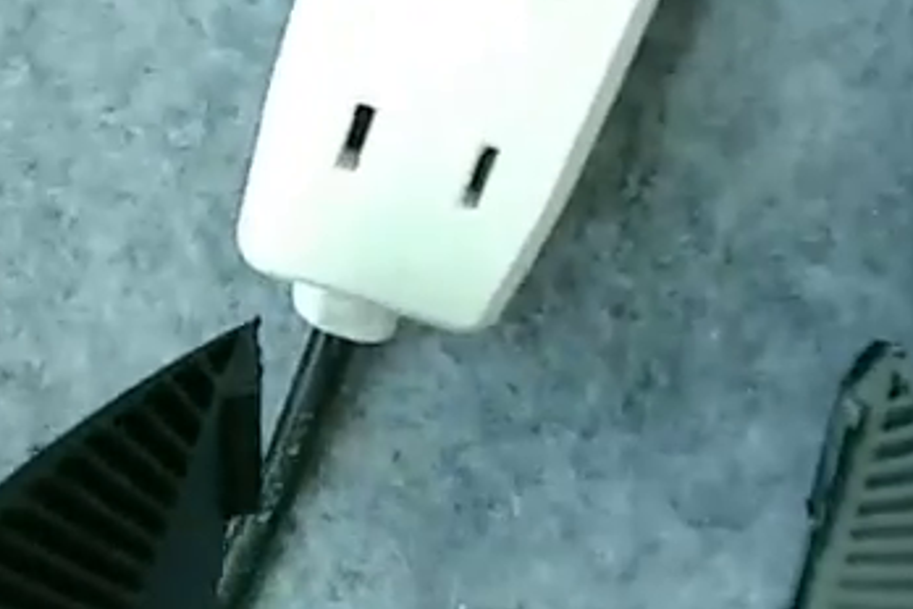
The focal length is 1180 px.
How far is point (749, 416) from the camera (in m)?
0.140
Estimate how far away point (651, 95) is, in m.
0.125
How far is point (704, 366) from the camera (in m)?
0.138
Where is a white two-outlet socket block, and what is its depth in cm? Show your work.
Pixel: (465, 43)
Endpoints: (292, 13), (601, 124)
Apparent size = sqrt((601 - 292)^2 + (124 - 13)^2) = 328 px
Actual size ≈ 3.1 cm
Depth = focal length * actual size / apparent size = 1180 * 3.1 / 328 = 11.2 cm
